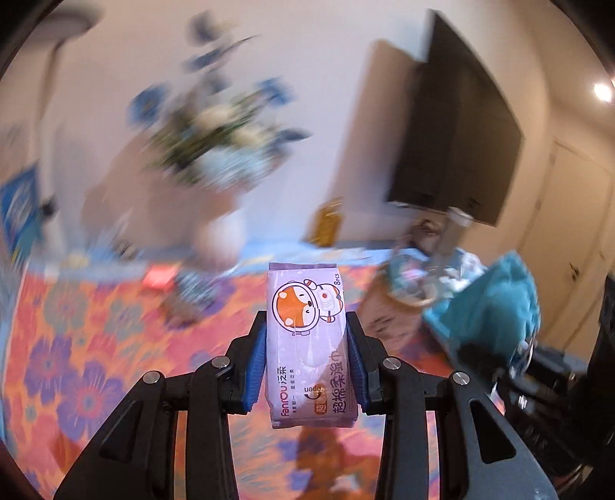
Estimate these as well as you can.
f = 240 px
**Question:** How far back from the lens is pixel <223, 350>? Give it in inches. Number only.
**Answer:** 10.9

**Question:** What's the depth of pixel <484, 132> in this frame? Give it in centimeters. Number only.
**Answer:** 54.4

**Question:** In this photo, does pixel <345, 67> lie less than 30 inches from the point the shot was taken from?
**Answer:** yes

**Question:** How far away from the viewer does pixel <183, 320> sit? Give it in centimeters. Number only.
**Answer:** 29.6

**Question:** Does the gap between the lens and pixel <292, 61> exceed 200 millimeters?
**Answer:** yes

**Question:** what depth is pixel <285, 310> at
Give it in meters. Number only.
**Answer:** 0.112

